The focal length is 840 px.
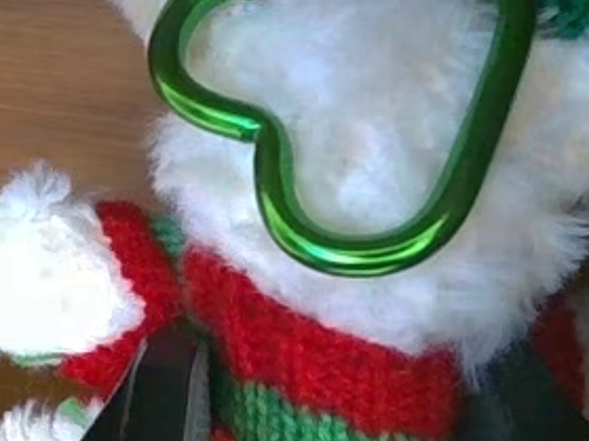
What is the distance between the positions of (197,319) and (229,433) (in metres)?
0.013

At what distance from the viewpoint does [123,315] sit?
0.098 meters

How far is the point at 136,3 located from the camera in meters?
0.098

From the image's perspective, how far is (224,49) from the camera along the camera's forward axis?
0.086m

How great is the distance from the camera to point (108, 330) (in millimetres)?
98

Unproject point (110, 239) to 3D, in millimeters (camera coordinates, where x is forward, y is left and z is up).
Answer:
(101, 23, -2)

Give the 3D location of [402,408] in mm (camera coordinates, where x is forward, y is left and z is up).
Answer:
(82, -11, -19)

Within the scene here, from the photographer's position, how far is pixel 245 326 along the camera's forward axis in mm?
87

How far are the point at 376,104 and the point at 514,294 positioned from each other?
0.023m

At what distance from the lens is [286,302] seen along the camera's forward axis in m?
0.084

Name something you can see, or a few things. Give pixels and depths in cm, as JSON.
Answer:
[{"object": "toy", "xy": [338, 429], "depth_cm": 8.3}]

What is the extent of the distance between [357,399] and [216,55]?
1.48 inches

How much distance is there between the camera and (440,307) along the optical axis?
0.080m

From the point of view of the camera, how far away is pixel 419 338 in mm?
81

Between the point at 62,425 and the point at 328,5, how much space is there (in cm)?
6.3
